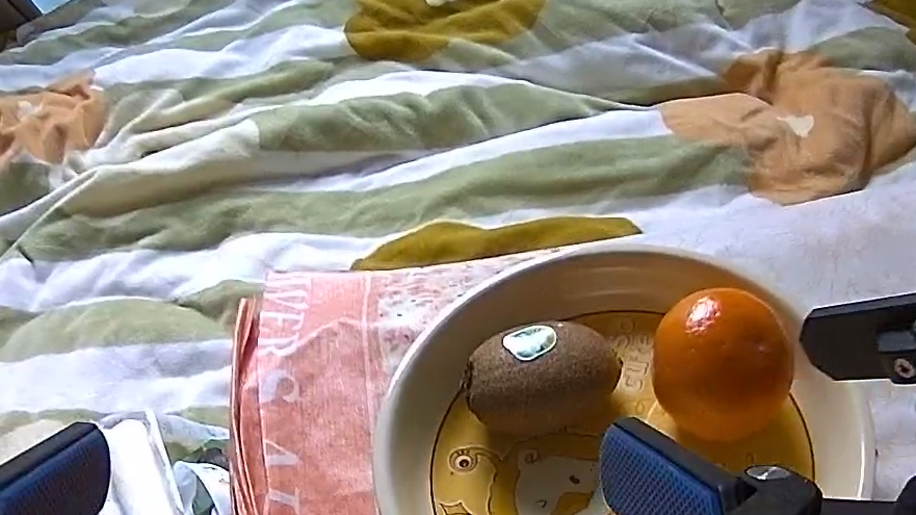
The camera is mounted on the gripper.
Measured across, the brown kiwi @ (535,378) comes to 4 centimeters.
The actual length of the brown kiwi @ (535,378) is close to 7 centimeters.
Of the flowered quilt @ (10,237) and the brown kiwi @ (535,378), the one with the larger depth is the flowered quilt.
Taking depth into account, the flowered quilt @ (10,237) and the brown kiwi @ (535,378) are 74 centimeters apart.
